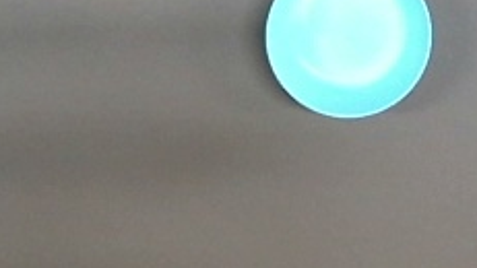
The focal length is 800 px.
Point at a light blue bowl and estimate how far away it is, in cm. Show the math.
Pixel: (345, 21)
Endpoints: (267, 37), (430, 37)
Apparent size = 430 - 267 = 163 px
Physical size ≈ 12.3 cm
Depth = focal length × physical size / apparent size = 800 × 12.3 / 163 = 60.4 cm
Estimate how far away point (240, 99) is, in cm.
63.7
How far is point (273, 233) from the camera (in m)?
0.655
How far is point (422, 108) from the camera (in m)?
0.633
